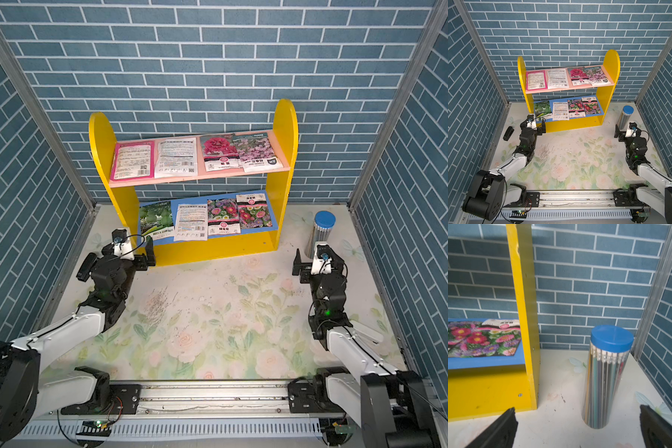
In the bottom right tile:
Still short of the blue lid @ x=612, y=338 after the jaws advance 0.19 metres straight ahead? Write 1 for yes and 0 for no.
0
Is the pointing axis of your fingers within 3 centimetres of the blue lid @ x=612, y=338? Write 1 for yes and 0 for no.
0
